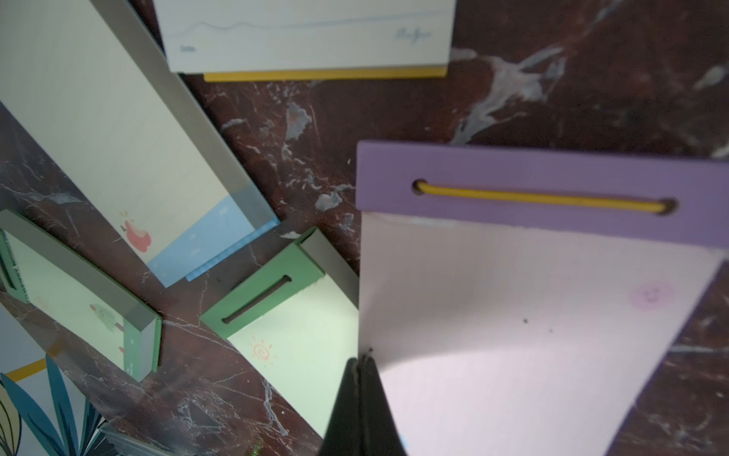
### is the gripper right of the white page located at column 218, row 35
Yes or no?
Yes.

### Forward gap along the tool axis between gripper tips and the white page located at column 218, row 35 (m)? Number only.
0.032

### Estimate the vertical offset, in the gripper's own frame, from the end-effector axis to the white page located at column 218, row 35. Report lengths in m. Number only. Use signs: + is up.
+0.101

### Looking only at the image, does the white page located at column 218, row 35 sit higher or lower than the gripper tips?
Higher.

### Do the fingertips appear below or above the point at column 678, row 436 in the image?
Above.

